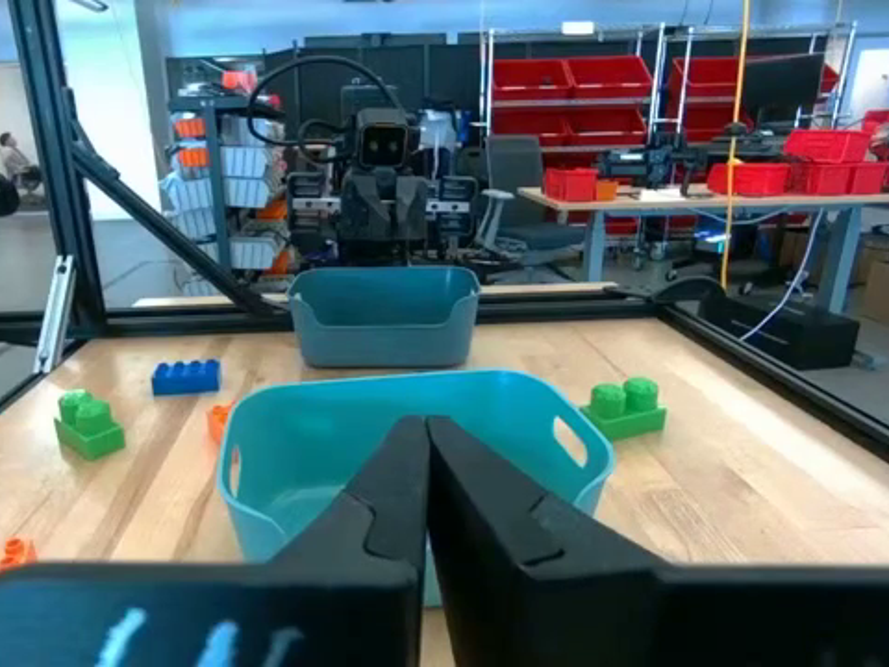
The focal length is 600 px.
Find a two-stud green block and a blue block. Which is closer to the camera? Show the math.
Two-stud green block: pixel (91, 436), depth ≈ 47.1 cm
Blue block: pixel (182, 378), depth ≈ 58.2 cm
Compare the depths: 47.1 < 58.2
Closer: two-stud green block
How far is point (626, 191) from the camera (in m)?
2.773
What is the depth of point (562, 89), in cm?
451.9
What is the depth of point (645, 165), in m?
2.808
